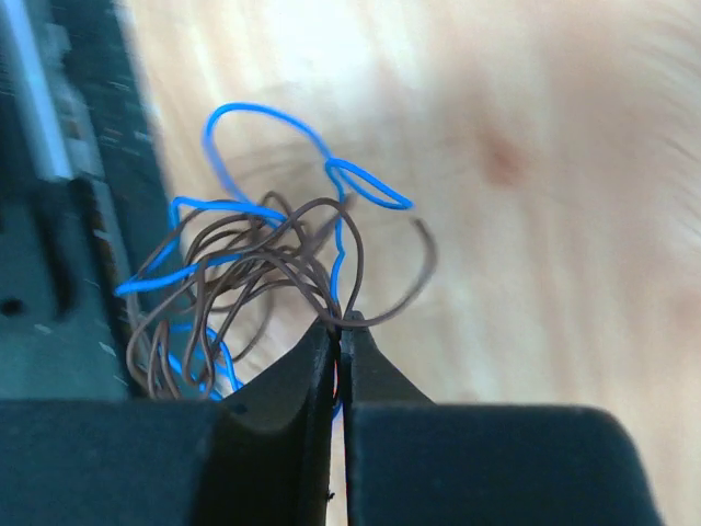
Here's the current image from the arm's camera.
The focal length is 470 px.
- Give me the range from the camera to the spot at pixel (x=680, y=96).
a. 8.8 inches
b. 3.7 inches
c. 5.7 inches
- c
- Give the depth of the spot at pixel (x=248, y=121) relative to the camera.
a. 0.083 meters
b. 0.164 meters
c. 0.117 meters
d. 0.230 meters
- b
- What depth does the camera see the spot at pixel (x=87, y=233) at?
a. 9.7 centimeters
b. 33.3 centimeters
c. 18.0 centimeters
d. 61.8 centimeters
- c
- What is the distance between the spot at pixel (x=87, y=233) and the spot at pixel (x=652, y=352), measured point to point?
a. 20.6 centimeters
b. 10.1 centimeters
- a
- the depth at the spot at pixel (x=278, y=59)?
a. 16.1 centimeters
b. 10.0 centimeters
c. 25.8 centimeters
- a
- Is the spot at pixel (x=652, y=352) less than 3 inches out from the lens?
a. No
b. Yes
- a
